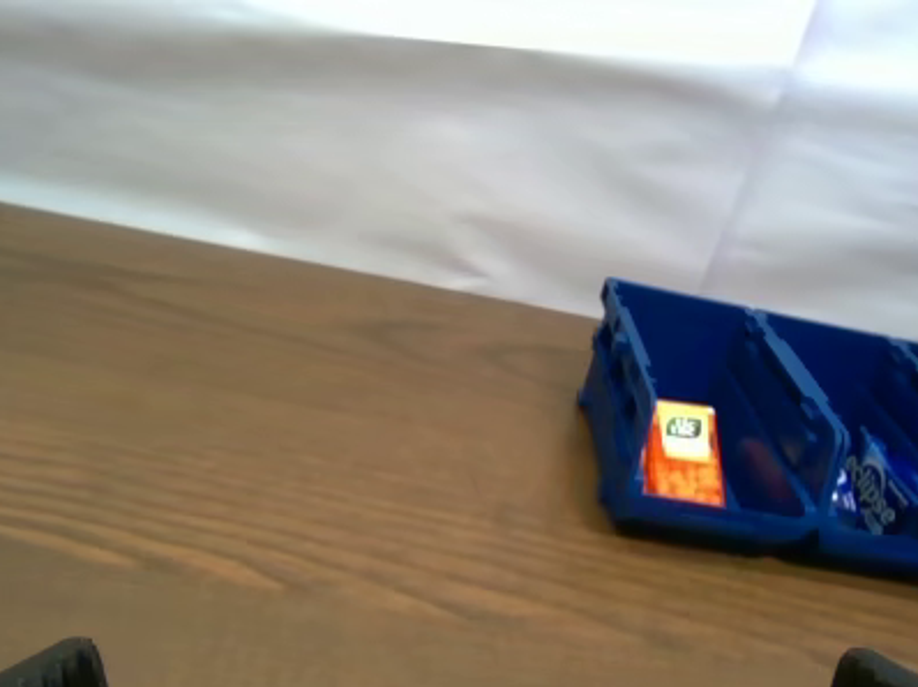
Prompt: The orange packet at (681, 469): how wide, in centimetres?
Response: 3.9 centimetres

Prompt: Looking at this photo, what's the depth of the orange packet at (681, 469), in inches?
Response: 15.2 inches

